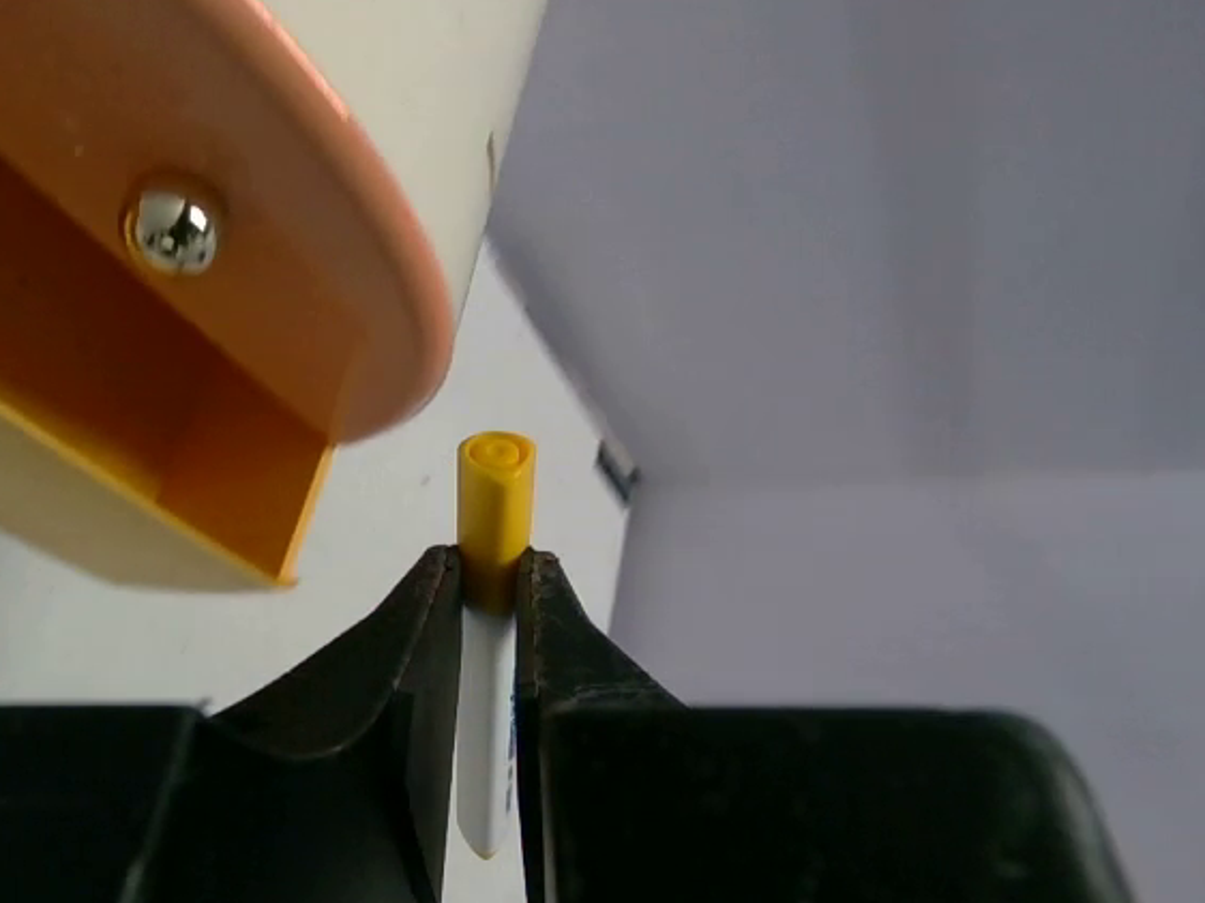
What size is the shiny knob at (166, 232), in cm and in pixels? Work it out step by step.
Real size ≈ 1.9 cm
Edge pixels: (125, 232), (217, 232)
Apparent size = 217 - 125 = 92 px
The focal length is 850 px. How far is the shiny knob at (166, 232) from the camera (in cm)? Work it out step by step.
Depth = focal length * real size / apparent size = 850 * 1.9 / 92 = 17.6 cm
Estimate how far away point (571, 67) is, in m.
0.594
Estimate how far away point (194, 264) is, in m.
0.187
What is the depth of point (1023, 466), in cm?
88.2
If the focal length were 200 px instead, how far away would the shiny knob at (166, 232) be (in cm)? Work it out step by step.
Depth = focal length * real size / apparent size = 200 * 1.9 / 92 = 4.1 cm
